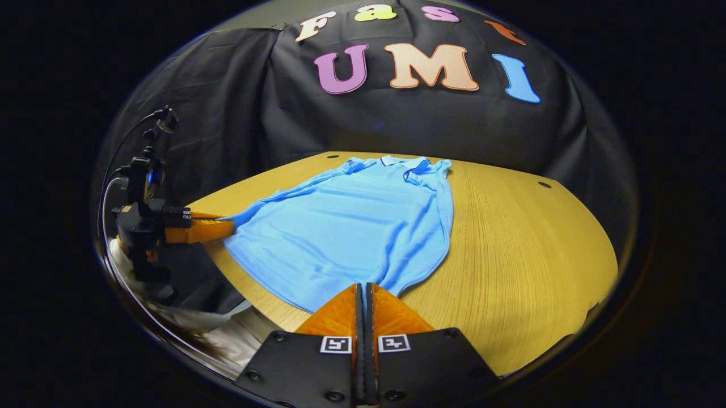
**How far does the camera sit from point (x=355, y=194)?**
around 14.6 inches

**Has point (x=312, y=194) got more than 10 inches of space between it and the camera? Answer yes or no.**
yes

**what depth is point (x=363, y=119) at**
around 28.8 inches

